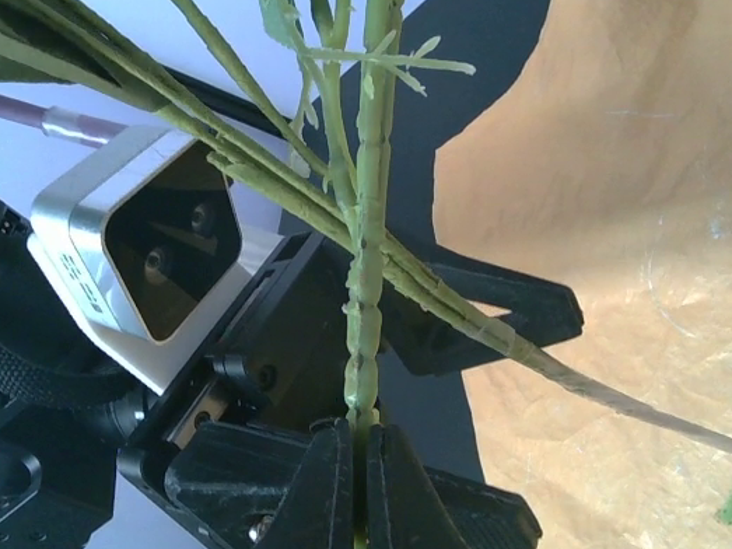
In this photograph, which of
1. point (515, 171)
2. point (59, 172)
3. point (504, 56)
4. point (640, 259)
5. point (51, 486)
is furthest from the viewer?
point (59, 172)

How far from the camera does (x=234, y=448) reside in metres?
0.132

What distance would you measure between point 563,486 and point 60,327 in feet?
0.948

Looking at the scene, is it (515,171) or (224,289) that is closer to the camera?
(224,289)

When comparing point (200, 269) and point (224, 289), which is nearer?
point (200, 269)

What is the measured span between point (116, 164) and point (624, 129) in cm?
29.8

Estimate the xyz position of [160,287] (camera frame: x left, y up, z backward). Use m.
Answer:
(0.051, -0.003, -0.133)

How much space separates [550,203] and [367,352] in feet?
1.016

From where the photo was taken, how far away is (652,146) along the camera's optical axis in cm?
31.6

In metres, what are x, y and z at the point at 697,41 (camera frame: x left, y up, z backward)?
(-0.197, 0.138, -0.327)

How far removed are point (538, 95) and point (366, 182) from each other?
370 mm

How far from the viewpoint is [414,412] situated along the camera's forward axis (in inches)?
18.55

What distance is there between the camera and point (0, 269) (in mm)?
175

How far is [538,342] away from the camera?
6.51 inches

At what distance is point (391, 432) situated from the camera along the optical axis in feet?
0.283

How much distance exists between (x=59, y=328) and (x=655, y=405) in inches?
11.46

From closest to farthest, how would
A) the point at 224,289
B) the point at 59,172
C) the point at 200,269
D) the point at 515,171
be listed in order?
the point at 200,269 → the point at 224,289 → the point at 515,171 → the point at 59,172

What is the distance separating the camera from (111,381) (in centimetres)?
19.5

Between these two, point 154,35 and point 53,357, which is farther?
point 154,35

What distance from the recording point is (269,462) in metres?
0.126

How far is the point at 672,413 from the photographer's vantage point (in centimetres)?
29.1

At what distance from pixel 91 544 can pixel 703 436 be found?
74.9 cm

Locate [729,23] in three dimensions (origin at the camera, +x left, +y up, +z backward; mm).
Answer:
(-207, 143, -314)
